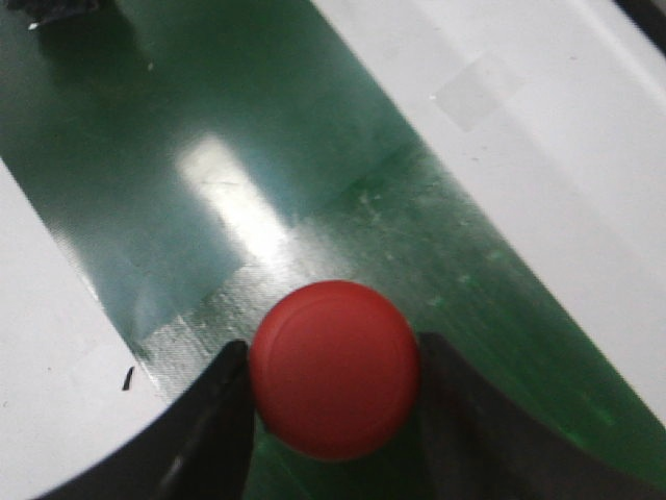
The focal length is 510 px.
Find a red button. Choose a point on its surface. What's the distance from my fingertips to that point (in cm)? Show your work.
Where the fingertips would meet: at (342, 378), depth ≈ 11.7 cm
Red button: at (334, 353), depth ≈ 10.6 cm
Ahead = object depth − fingertip depth = 10.6 − 11.7 = -1.1 cm
Right of the fingertips ≈ -0.2 cm
Down from the fingertips ≈ -0.8 cm
Straight-line distance = √(ahead² + right² + down²) = √((-1.1)² + (-0.2)² + (-0.8)²) = 1.4 cm
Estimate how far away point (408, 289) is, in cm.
20.7
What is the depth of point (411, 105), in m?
0.295
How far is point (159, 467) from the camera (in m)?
0.069
